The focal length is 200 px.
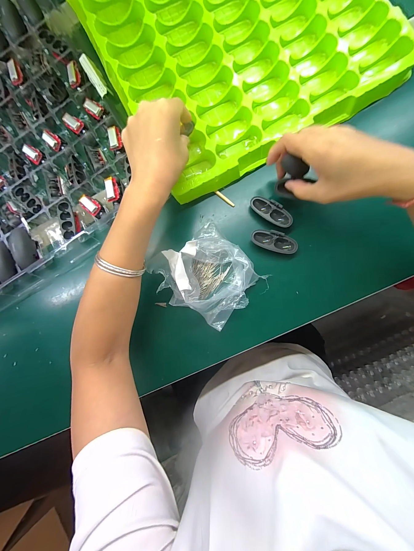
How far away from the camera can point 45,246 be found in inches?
13.52

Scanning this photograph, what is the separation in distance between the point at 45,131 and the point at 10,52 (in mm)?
150

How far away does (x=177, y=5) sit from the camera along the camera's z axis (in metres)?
0.295

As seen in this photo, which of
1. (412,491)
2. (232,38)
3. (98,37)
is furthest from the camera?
(232,38)

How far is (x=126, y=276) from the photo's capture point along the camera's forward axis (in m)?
0.239

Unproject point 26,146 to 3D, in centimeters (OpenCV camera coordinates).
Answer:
(-30.2, -21.6, 33.2)

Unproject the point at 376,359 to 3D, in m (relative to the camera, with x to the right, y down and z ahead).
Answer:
(0.651, 0.323, 0.759)

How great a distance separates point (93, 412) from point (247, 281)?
237 mm

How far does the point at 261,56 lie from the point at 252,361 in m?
0.532

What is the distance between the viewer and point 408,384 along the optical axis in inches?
26.51

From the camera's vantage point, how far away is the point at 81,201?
12.21 inches

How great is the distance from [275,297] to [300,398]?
14.2 cm

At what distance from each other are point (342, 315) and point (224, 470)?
104.4cm

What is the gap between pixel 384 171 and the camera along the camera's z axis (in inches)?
7.53

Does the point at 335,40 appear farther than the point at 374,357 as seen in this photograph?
No

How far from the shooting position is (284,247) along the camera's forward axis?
29.1 cm

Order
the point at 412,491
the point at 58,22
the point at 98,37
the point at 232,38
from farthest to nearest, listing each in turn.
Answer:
1. the point at 58,22
2. the point at 232,38
3. the point at 98,37
4. the point at 412,491

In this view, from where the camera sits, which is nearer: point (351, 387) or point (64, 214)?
point (64, 214)

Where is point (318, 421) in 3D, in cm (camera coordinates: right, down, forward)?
(13.0, 17.0, 23.0)

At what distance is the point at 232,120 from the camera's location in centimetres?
30.5

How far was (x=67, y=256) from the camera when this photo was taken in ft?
1.109

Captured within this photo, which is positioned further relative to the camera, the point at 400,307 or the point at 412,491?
the point at 400,307

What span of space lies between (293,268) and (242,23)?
15.07 inches
